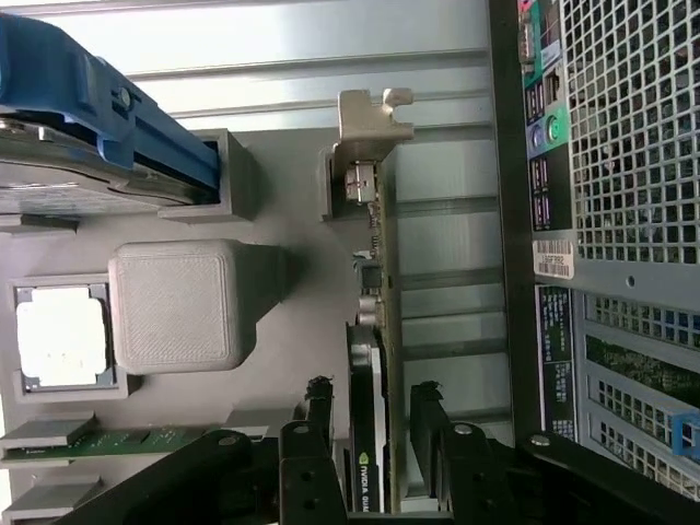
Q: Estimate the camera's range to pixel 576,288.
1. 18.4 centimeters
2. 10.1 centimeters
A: 1
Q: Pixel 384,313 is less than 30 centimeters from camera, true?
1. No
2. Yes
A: 2
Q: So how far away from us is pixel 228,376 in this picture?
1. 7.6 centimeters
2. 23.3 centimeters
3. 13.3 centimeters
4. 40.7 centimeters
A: 2
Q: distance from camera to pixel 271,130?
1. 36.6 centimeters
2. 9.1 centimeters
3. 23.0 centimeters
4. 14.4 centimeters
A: 3
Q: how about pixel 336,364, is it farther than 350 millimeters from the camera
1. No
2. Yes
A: 1
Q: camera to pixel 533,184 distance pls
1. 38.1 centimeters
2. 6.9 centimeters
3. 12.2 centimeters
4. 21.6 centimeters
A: 4
